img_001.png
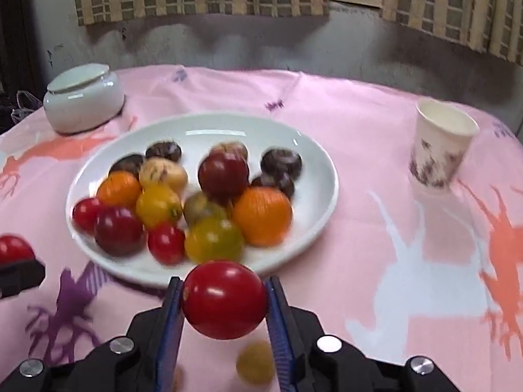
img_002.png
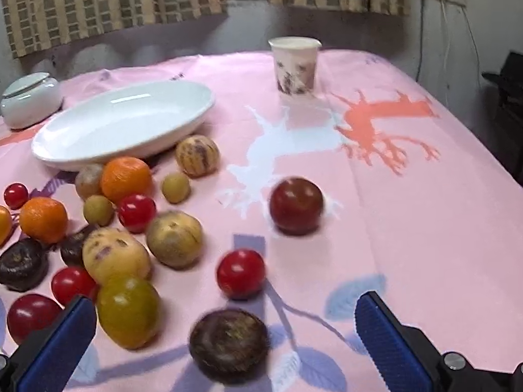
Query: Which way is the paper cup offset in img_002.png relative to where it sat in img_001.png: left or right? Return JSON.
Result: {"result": "left"}
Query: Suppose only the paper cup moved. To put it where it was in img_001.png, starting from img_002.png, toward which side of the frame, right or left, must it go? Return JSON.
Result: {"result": "right"}
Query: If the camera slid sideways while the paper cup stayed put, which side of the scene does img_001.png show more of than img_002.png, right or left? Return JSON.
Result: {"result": "left"}
